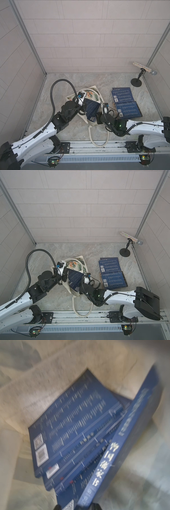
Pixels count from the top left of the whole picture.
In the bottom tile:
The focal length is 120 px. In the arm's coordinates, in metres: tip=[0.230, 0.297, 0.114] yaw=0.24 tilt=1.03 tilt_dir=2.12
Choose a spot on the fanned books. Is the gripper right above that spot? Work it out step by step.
Fanned books: pixel (77, 421)
Going straight down, the gripper lands at: (78, 506)
Error right in the image: about -0.018 m
Error up in the image: about 0.106 m
Image right, in the arm's axes = (cos(yaw), sin(yaw)) = (cos(0.24), sin(0.24)) = (0.971, 0.238)
Image up, in the arm's axes = (-sin(yaw), cos(yaw)) = (-0.238, 0.971)
Move = error right * image right + error up * image up = -0.018 * (0.971, 0.238) + 0.106 * (-0.238, 0.971) = (-0.043, 0.099) m
Goal = tip + move = (0.230, 0.297) + (-0.043, 0.099) = (0.187, 0.396) m
Distance to move = sqrt((-0.043)^2 + 0.099^2) = 0.108 m
Lined up (within 0.02 m)? 0.108 >= 0.02, so no
